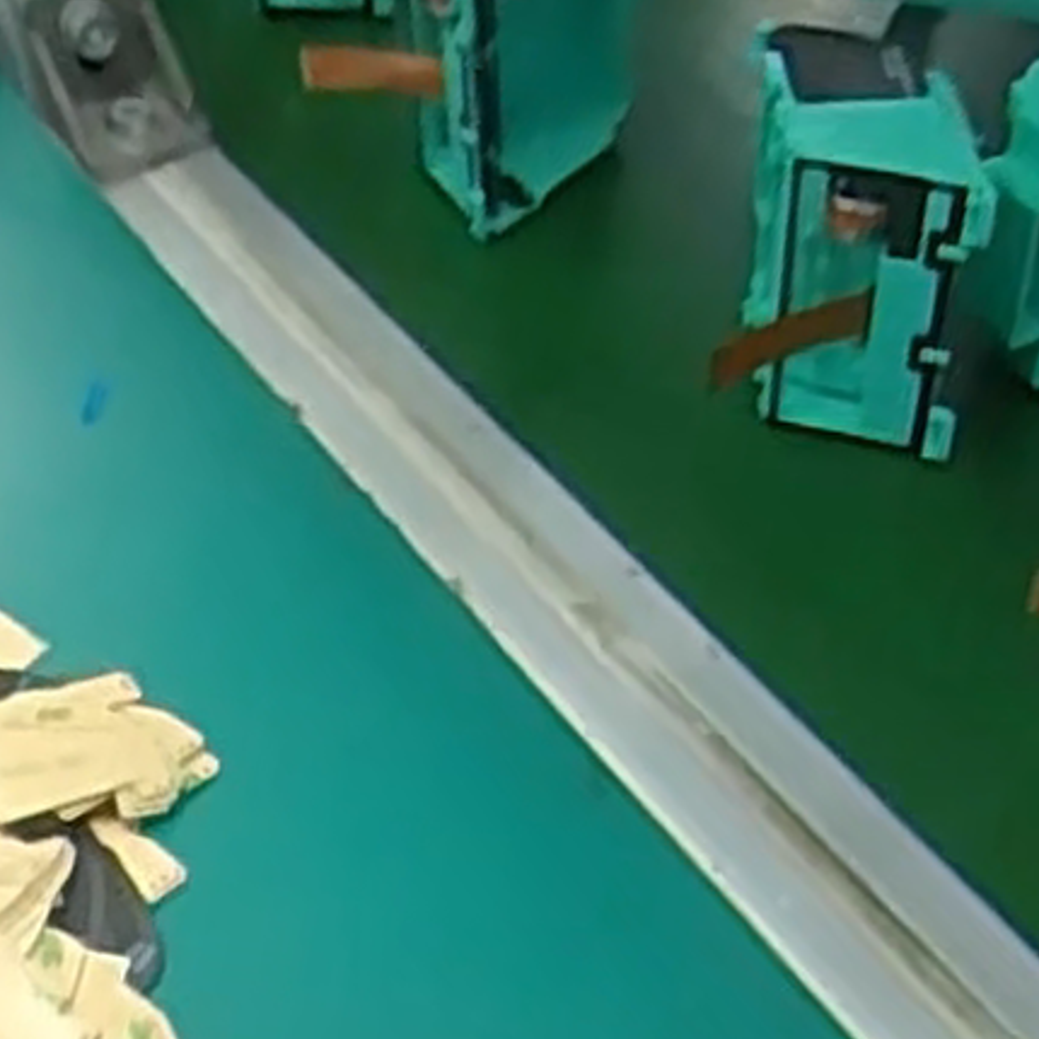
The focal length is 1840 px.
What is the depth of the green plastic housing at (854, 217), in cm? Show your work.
Opposite edges: (886, 37), (835, 436)
True size: about 9.0 cm
Size in pixels = sqrt((886 - 835)^2 + (436 - 37)^2) = 402 px
Distance = focal length * true size / size in pixels = 1840 * 9.0 / 402 = 41.2 cm
